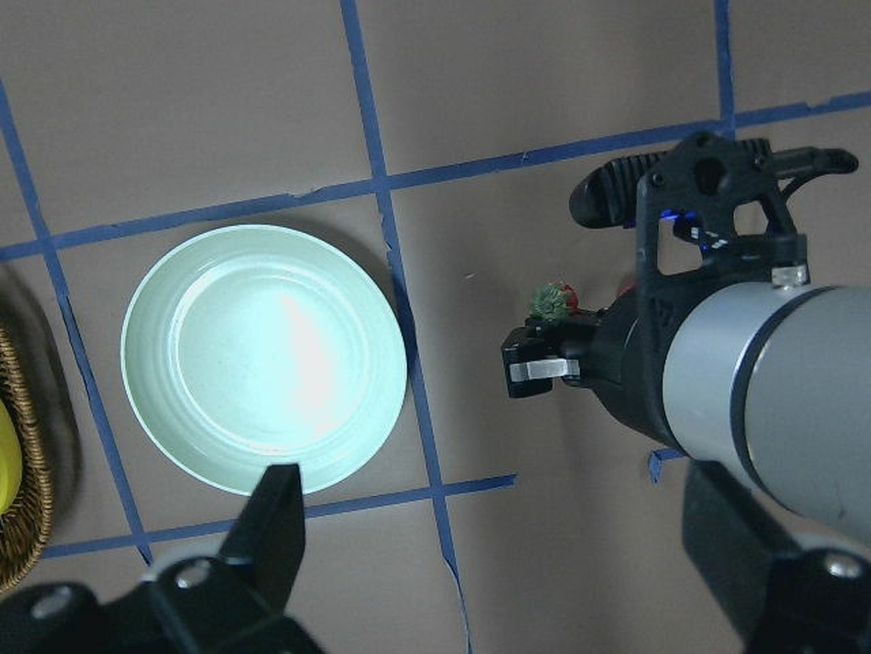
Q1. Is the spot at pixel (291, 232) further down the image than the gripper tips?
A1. No

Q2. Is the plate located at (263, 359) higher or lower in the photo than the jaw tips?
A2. Higher

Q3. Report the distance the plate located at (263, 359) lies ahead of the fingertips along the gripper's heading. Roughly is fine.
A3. 29 cm

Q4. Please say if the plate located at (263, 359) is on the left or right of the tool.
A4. Left

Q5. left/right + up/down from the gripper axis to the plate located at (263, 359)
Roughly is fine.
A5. 15 cm left, 5 cm down

